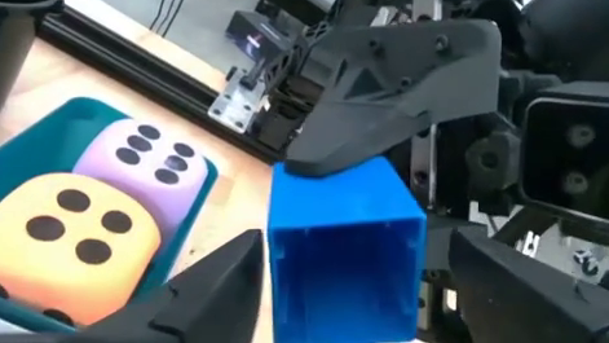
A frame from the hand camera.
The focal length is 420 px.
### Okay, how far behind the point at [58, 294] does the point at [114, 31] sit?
About 35 cm

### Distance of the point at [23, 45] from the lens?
About 33 cm

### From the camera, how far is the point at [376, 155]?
About 12 cm

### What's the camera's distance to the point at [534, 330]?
About 7 cm

